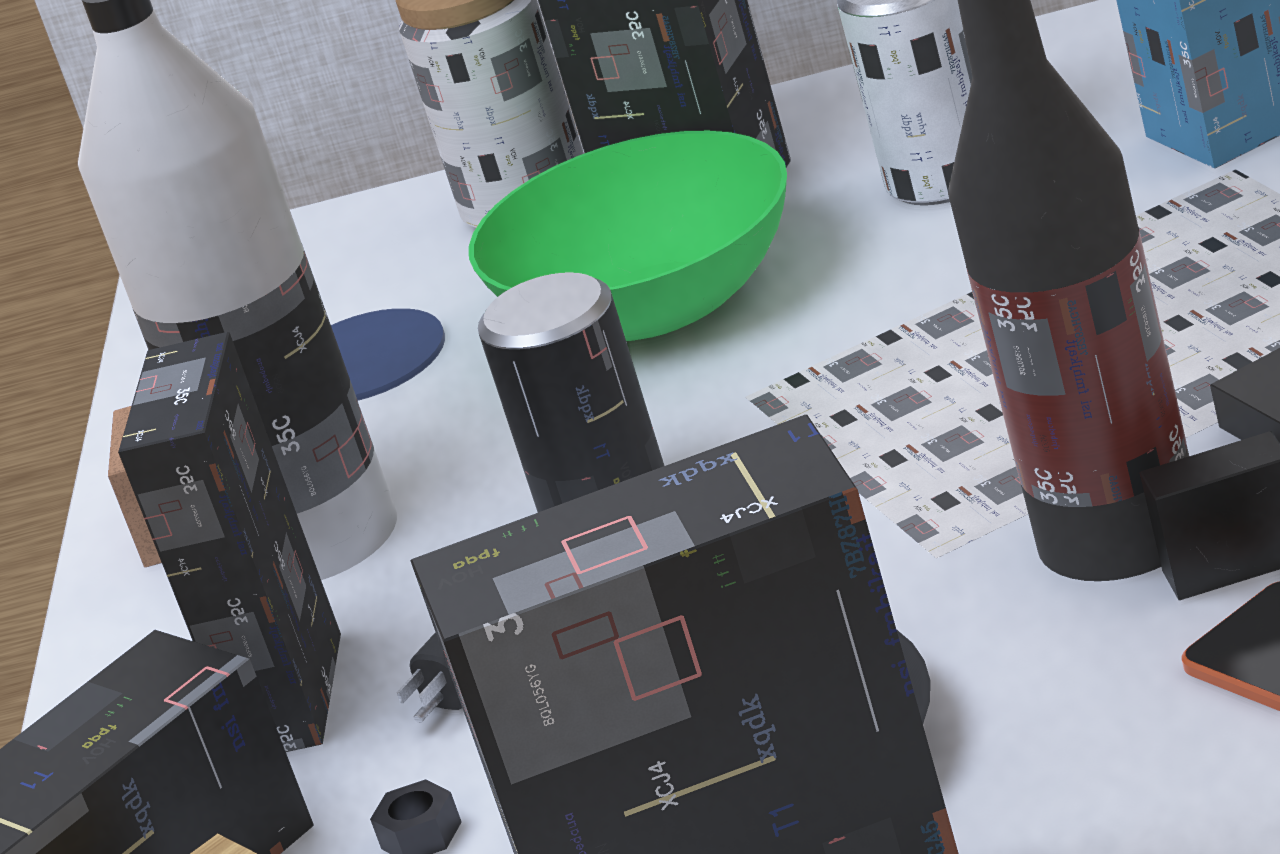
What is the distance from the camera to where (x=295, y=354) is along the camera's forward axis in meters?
1.715

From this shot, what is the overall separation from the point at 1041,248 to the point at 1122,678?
0.187m

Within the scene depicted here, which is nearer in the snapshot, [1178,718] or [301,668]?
[1178,718]

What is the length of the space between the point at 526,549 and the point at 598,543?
0.093 ft

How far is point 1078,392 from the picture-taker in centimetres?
153.0

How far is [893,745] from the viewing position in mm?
1332

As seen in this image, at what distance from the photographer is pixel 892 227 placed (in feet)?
6.326

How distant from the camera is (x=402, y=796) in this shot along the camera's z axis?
5.090 feet

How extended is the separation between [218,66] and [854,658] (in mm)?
978

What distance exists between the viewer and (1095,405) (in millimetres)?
1534

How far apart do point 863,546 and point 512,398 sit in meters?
0.421

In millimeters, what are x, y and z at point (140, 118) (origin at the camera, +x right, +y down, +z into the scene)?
(-233, -144, 1653)

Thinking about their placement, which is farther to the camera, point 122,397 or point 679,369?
point 122,397

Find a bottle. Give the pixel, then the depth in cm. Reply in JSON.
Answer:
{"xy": [226, 264], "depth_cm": 168.1}

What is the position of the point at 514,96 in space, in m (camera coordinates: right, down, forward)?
(-0.071, -0.186, 2.003)

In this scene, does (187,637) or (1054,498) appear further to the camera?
(187,637)

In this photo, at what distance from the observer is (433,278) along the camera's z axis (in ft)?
6.643

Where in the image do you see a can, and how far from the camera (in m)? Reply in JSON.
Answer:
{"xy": [568, 387], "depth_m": 1.670}

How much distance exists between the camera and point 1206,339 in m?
1.737
